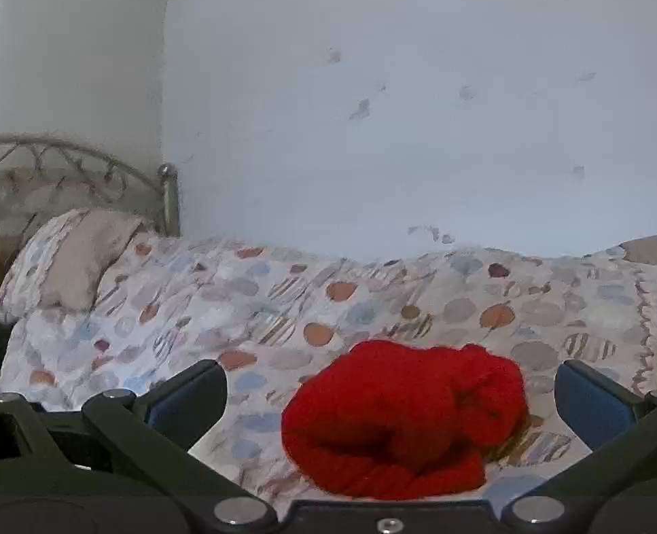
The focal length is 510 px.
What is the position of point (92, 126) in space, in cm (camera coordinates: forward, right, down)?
(184.3, -96.5, -54.9)

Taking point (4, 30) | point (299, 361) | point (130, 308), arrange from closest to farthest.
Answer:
point (299, 361) → point (130, 308) → point (4, 30)

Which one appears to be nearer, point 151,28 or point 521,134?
point 521,134

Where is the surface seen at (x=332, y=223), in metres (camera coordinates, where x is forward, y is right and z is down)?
(1.958, 0.015, -0.165)

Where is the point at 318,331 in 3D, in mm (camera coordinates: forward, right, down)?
(855, -18, 108)

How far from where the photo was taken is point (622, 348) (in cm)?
65.1

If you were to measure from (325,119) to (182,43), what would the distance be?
89.2 centimetres

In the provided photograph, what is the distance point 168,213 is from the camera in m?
2.20

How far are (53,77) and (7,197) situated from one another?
1.681ft

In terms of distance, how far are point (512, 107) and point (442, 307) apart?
3.515 ft

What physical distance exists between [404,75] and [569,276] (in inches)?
45.42

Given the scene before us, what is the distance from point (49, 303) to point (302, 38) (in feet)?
4.80

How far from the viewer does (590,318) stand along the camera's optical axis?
29.88 inches

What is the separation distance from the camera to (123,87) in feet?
6.55

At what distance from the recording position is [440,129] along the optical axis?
1.74 m

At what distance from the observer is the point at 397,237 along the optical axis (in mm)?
1856

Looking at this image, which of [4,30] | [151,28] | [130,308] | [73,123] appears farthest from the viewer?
[151,28]

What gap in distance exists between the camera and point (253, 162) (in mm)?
2075

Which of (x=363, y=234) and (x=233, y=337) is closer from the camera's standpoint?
(x=233, y=337)

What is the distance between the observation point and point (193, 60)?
2.17m

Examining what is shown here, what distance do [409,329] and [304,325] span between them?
17.9cm

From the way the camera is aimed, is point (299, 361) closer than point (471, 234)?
Yes

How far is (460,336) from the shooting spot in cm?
79.1
